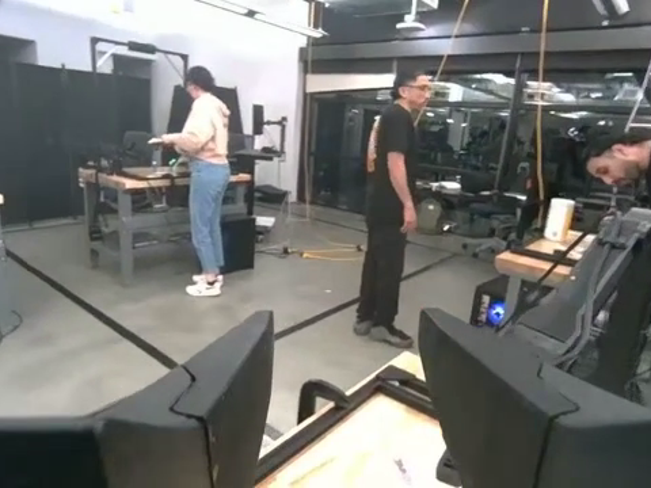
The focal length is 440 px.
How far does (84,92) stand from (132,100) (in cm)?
46.0

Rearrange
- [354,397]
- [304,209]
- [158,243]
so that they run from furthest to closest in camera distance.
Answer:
[304,209] → [158,243] → [354,397]

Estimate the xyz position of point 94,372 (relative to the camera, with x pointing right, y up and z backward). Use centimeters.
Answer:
(-128.5, -71.2, -238.0)

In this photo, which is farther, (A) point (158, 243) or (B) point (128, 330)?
(A) point (158, 243)

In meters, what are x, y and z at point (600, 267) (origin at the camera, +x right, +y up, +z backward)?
(0.311, -0.027, -0.504)

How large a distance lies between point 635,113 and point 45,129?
5.845 metres

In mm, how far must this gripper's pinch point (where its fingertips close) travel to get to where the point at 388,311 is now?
2858

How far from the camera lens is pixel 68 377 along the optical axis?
230.4 centimetres

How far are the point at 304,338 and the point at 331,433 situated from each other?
226.4 cm

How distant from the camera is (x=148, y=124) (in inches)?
190.97

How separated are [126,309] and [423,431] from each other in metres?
2.904

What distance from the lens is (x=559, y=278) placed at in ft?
6.082

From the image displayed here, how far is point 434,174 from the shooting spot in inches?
208.11

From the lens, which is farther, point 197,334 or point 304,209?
point 304,209

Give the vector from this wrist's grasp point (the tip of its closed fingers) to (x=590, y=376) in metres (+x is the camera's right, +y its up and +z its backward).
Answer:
(0.370, -0.168, -0.521)

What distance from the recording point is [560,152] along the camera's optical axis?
4650 millimetres

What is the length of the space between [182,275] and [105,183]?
101.5 centimetres

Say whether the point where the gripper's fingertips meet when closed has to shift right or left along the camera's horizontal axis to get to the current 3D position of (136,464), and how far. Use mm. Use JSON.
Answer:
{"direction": "left", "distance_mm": 23}

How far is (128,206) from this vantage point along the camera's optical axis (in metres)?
3.432

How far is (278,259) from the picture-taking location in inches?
181.58

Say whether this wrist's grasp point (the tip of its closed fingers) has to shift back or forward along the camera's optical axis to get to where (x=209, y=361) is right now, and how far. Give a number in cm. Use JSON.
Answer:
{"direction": "back", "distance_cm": 3.5}

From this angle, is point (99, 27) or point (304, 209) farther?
point (304, 209)

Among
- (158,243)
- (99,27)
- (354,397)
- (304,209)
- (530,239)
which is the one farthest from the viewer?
(304,209)

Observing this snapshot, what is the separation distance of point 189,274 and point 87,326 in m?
1.182

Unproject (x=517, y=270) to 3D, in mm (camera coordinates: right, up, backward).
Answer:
(847, -117, -1964)

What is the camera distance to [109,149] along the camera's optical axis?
3.845m

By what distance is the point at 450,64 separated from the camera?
200.91 inches
